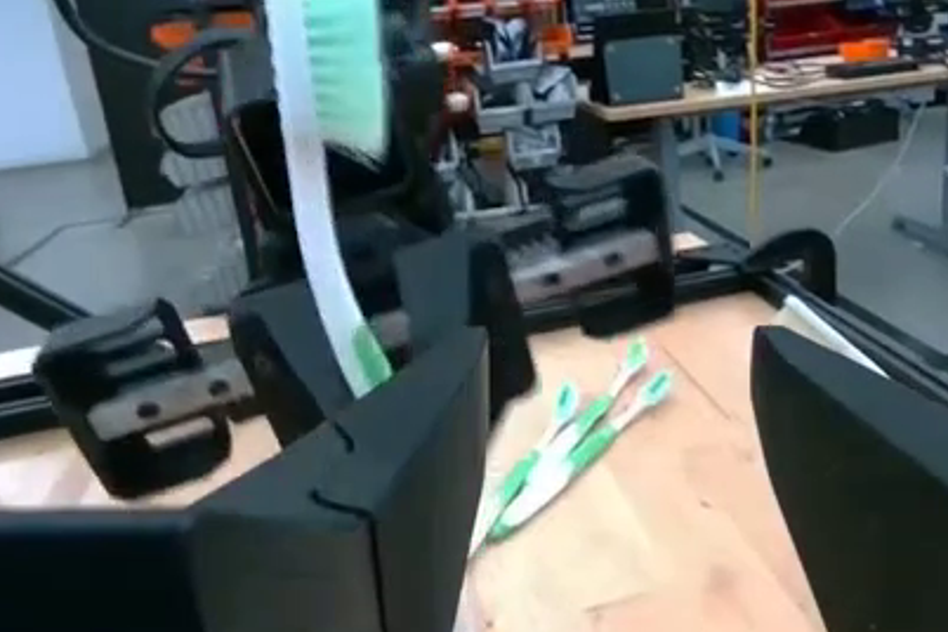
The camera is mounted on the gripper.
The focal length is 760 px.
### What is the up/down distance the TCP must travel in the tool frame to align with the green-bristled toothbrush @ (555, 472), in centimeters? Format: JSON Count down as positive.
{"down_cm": 25.3}

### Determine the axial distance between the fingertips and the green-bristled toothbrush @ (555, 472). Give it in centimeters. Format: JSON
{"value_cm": 28.8}

